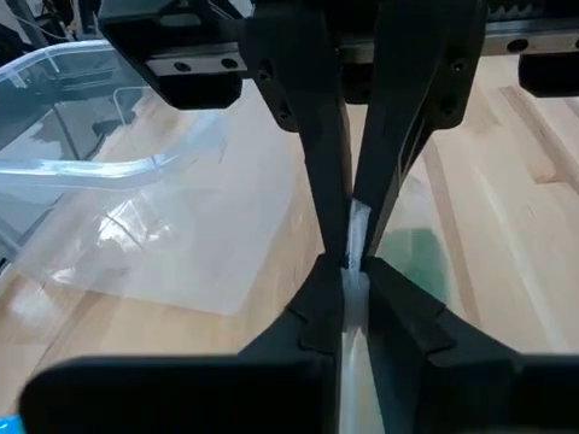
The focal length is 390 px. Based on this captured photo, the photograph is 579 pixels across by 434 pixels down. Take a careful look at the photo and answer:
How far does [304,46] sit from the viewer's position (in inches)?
4.51

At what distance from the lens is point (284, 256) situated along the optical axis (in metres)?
0.33

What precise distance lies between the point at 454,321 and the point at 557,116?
1.398ft

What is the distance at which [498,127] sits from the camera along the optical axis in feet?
1.30

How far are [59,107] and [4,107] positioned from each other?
2.17 inches

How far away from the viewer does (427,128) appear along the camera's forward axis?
0.14 meters

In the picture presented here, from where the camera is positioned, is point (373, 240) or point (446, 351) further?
point (373, 240)

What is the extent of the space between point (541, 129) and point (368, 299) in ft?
1.27

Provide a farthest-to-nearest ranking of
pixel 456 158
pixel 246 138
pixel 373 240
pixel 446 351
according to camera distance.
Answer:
pixel 246 138 > pixel 456 158 > pixel 373 240 > pixel 446 351

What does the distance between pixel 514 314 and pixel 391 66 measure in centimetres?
21.1

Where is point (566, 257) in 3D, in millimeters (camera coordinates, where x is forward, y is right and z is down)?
(268, 200, 29)

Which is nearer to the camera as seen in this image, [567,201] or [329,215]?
[329,215]

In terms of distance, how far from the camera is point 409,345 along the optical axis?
0.07 meters

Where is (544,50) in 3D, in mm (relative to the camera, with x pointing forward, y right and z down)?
(122, 83, -55)

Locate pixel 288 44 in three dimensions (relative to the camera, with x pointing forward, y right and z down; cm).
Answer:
(11.6, 0.0, -5.1)

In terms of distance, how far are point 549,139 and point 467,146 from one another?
0.255 ft

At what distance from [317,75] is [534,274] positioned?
23.6 cm

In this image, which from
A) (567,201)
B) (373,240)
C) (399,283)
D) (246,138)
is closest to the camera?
(399,283)

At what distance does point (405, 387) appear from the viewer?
69mm

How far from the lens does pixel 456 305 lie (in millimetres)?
261

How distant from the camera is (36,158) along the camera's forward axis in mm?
364

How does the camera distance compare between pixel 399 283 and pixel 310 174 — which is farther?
pixel 310 174

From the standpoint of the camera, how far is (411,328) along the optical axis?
6.6 cm
